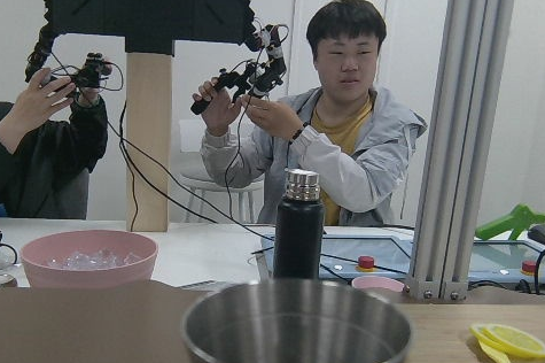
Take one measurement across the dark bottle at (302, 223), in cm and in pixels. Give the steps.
Physical size ≈ 6.6 cm
Edge pixels: (277, 222), (323, 225)
Apparent size = √((323 − 277)² + (225 − 222)²) = 46 px
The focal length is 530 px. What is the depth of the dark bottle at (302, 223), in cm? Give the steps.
Depth = focal length × physical size / apparent size = 530 × 6.6 / 46 = 76.0 cm
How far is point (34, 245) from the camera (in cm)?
80.2
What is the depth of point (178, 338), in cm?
52.1
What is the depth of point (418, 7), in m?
2.460
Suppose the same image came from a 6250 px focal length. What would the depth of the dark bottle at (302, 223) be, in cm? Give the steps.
Depth = focal length × physical size / apparent size = 6250 × 6.6 / 46 = 896.7 cm
